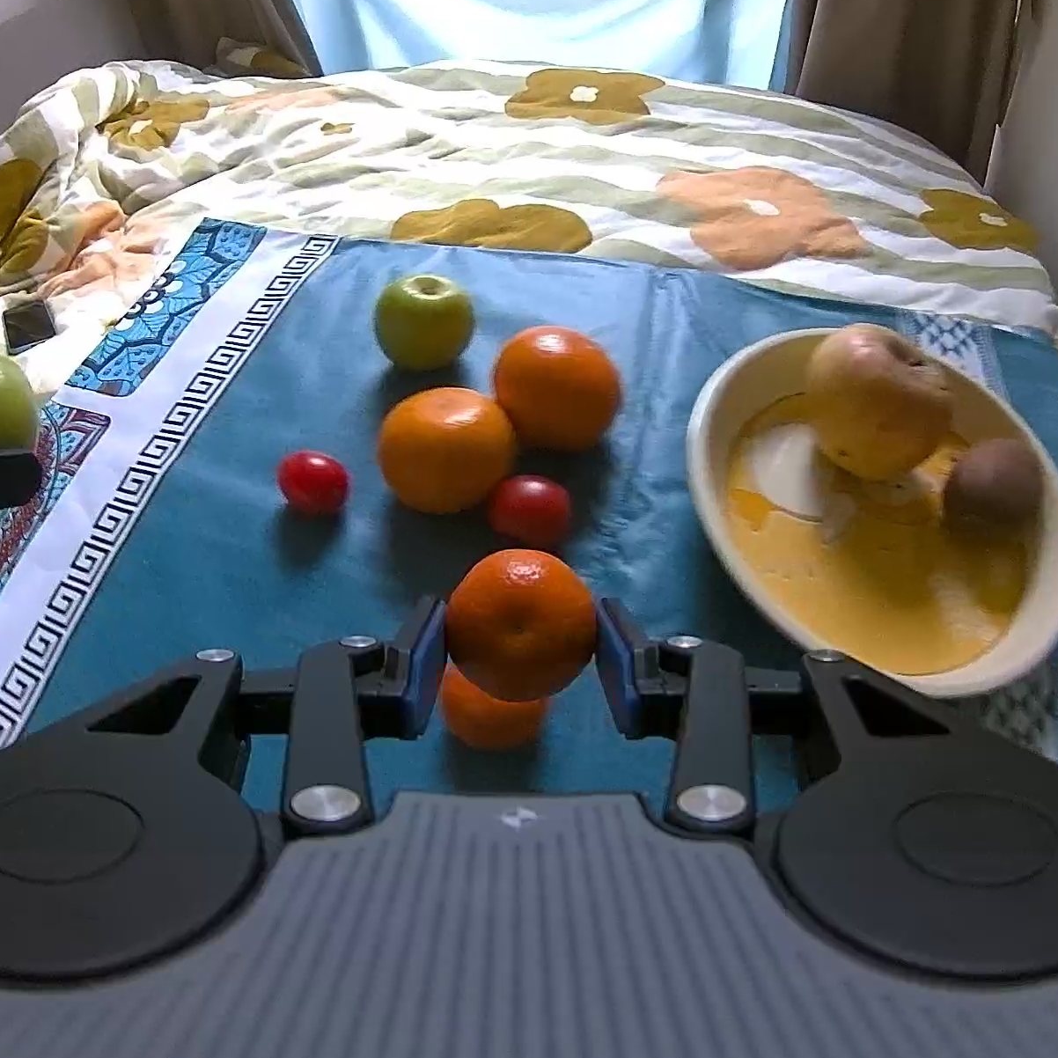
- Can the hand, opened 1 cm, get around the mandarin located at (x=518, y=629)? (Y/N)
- N.
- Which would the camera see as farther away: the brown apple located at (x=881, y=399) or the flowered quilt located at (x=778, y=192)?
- The flowered quilt.
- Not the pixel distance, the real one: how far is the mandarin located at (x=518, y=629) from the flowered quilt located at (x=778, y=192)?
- Roughly 90.1 cm.
